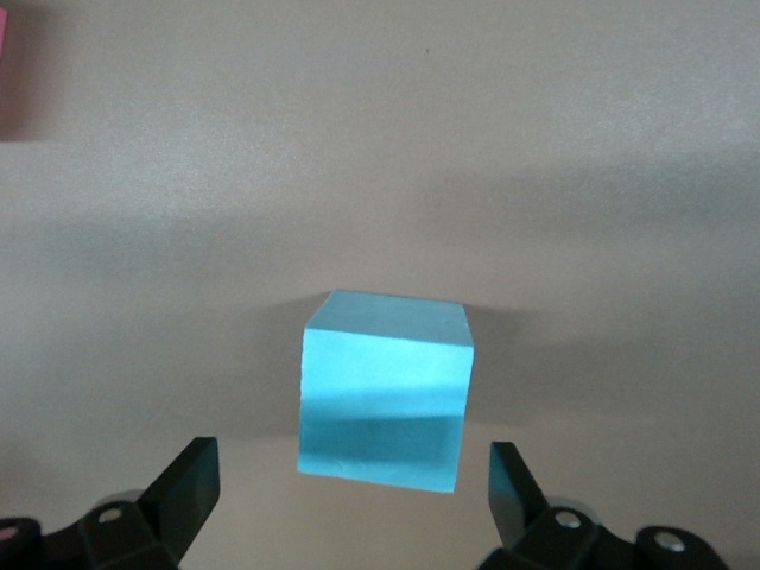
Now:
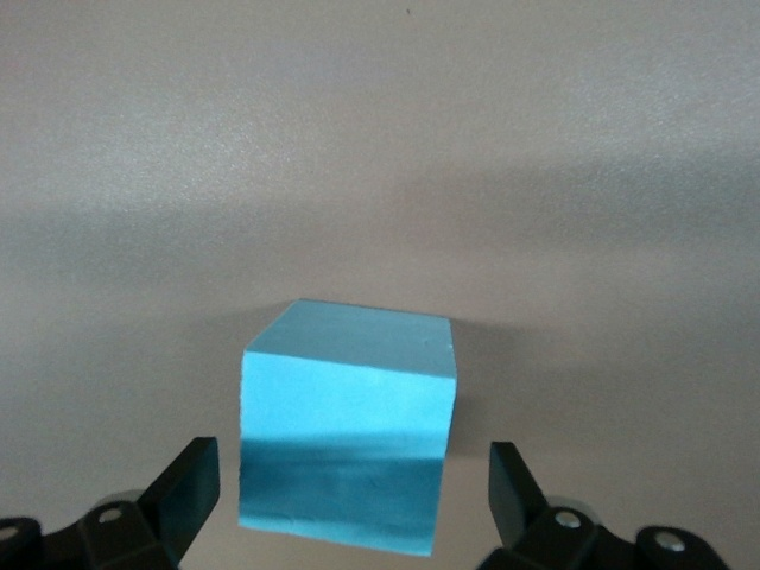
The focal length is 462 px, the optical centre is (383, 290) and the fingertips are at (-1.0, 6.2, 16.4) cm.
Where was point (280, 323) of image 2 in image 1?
[327, 308]
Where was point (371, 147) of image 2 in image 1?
[396, 162]
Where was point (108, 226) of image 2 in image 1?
[172, 230]
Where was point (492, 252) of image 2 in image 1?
[498, 248]
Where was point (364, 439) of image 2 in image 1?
[400, 397]
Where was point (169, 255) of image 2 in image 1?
[224, 255]
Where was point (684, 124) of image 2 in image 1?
[655, 140]
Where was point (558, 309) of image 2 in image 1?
[554, 295]
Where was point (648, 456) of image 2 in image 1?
[633, 420]
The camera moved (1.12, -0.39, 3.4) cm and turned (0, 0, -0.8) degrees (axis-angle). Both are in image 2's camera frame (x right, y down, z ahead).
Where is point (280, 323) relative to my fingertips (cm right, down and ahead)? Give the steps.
Match in image 1: (327, 308)
Lens distortion: small
Corrected for the turn = (327, 308) rotated by (0, 0, 0.8) degrees = (327, 307)
Parallax in x = 327 − 280 = 47 px
Pixels from centre = 327 − 383 = -56 px
Depth = (focal length × move right − pixels from centre × move ahead) / parallax = (462 × 1.12 − (-56) × 3.4) / 47 = (517.44 − (-190.4)) / 47 = 707.84 / 47 = 15.1 cm
Right of the camera = (x − centre x) × depth / focal length = (280 − 383) × 15.1 / 462 = -3.4 cm
Down from the camera = (y − centre y) × depth / focal length = (323 − 290) × 15.1 / 462 = 1.1 cm
From the fingertips = (right, down, depth) − fingertips = (-3.4, 1.1, 15.1) − (-1.0, 6.2, 16.4) = (-2.4, -5.1, -1.3) cm
Between the fingers? no
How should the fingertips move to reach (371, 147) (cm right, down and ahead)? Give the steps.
Match in image 1: (396, 162)
Lens distortion: small
Corrected for the turn = (396, 162) rotated by (0, 0, 0.8) degrees = (398, 162)
Parallax in x = 398 − 371 = 27 px
Pixels from centre = 398 − 383 = 15 px
Depth = (focal length × move right − pixels from centre × move ahead) / parallax = (462 × 1.12 − 15 × 3.4) / 27 = (517.44 − 51) / 27 = 466.44 / 27 = 17.3 cm
Right of the camera = (x − centre x) × depth / focal length = (371 − 383) × 17.3 / 462 = -0.4 cm
Down from the camera = (y − centre y) × depth / focal length = (147 − 290) × 17.3 / 462 = -5.4 cm
From the fingertips = (right, down, depth) − fingertips = (-0.4, -5.4, 17.3) − (-1.0, 6.2, 16.4) = (0.6, -11.6, 0.9) cm
Between the fingers? no
